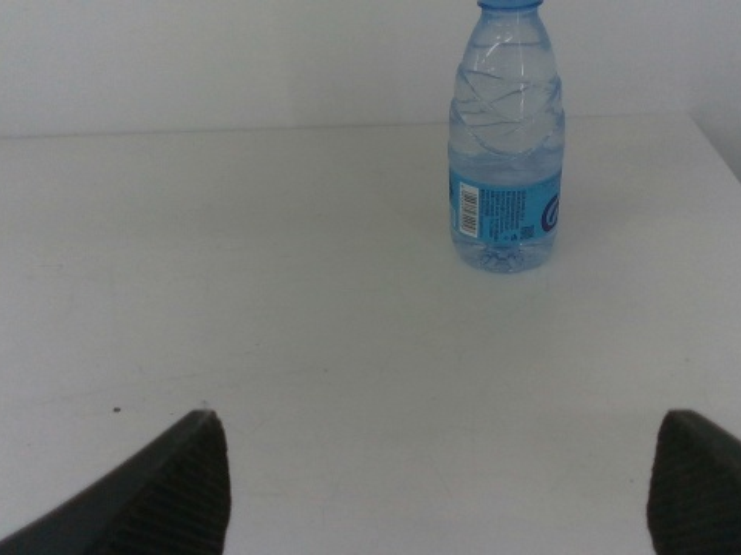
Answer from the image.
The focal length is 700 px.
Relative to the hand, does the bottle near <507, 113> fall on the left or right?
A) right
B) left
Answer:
A) right
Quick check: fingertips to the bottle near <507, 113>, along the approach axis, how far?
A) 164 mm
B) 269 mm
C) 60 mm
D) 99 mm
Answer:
B) 269 mm
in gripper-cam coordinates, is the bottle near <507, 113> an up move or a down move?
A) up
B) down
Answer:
A) up
